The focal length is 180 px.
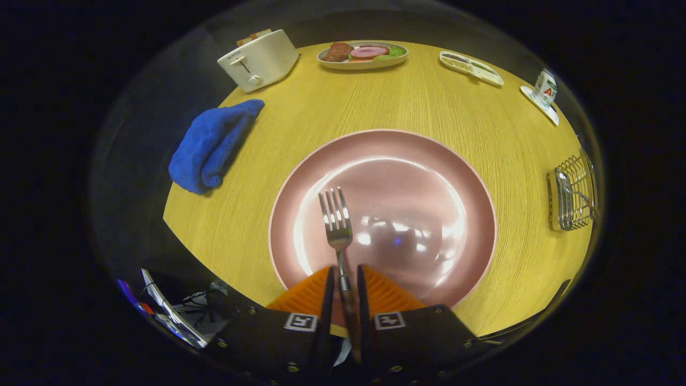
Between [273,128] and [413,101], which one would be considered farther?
[273,128]

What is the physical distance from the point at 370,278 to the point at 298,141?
0.633 ft

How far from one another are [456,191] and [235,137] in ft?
0.947

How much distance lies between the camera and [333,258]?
151 mm

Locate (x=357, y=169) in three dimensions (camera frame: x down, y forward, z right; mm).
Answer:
(-34, 168, 10)

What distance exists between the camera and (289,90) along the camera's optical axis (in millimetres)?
257

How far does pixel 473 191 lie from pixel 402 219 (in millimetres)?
72

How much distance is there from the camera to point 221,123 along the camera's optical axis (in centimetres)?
17.8

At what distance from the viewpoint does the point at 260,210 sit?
0.188 metres

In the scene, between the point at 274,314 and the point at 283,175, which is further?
the point at 283,175

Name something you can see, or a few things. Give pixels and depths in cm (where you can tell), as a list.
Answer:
- narrow white tray (471,67)
- wire cutlery holder (576,198)
- crumpled blue cloth (211,145): 17.8 cm
- coaster (550,113)
- white toaster (259,59)
- silver fork (336,222): 15.8 cm

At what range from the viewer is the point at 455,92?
192 millimetres

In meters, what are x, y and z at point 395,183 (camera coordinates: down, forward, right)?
(-0.018, 0.159, 0.045)

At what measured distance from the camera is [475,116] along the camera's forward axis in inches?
6.79

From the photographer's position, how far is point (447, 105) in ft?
0.607

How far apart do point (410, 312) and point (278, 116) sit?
30.8cm

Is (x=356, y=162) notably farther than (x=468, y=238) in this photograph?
Yes

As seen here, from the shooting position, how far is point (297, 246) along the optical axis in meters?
0.157
